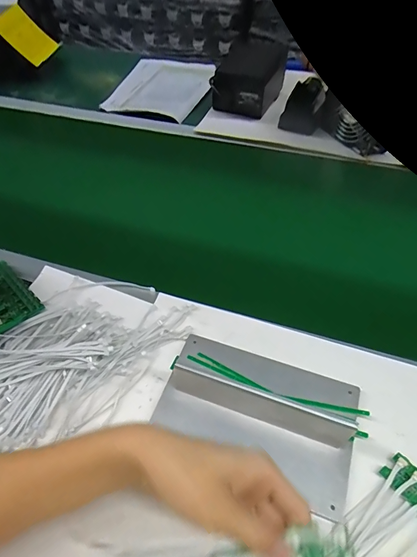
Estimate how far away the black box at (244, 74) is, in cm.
77.7
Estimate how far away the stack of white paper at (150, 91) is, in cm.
86.2
